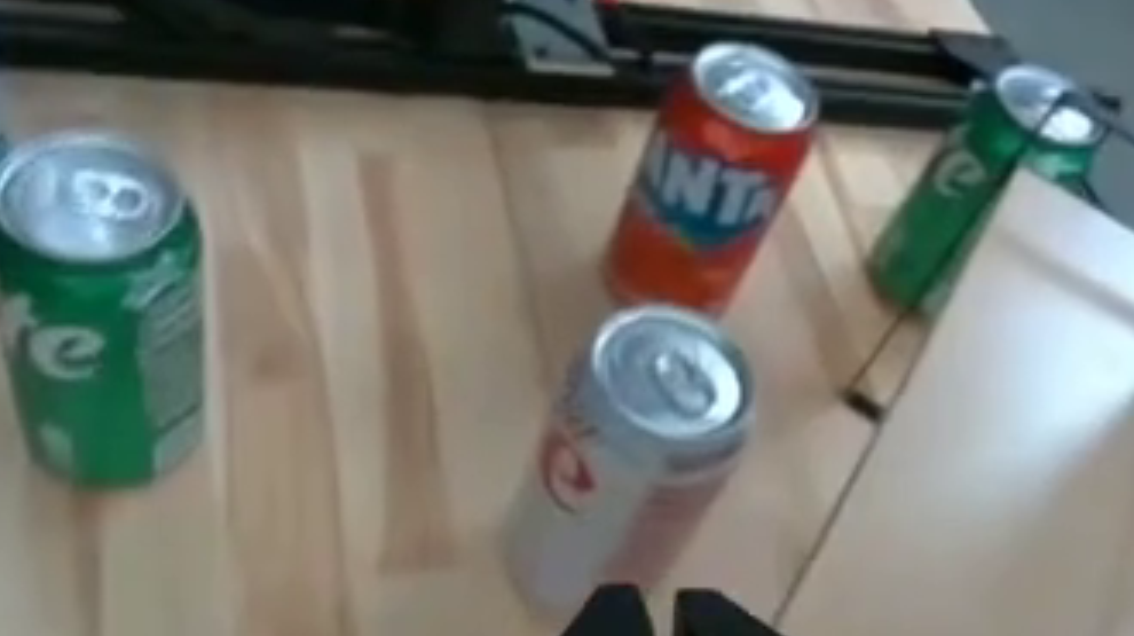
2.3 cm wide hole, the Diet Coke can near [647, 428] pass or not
no
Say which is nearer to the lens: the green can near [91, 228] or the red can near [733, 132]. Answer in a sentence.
When the green can near [91, 228] and the red can near [733, 132] are compared by distance to the camera, the closer is the green can.
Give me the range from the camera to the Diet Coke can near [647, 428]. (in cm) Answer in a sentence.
The Diet Coke can near [647, 428] has a depth from the camera of 34.1 cm.
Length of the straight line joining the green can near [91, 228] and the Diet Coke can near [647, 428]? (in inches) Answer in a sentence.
The distance of the green can near [91, 228] from the Diet Coke can near [647, 428] is about 6.9 in.
